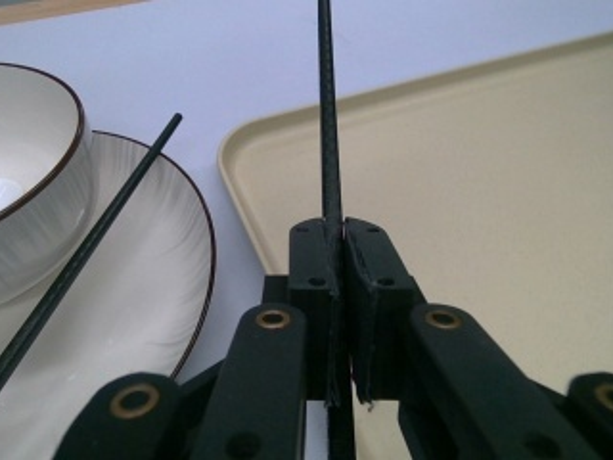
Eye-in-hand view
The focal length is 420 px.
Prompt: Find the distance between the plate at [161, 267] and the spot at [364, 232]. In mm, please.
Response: 123

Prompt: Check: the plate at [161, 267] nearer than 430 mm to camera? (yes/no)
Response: yes

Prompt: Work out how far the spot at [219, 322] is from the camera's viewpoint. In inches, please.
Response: 7.1

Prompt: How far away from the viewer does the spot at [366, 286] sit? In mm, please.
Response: 80

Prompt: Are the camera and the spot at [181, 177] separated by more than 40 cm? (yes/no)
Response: no

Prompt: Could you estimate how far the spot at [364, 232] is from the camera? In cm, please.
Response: 9.8

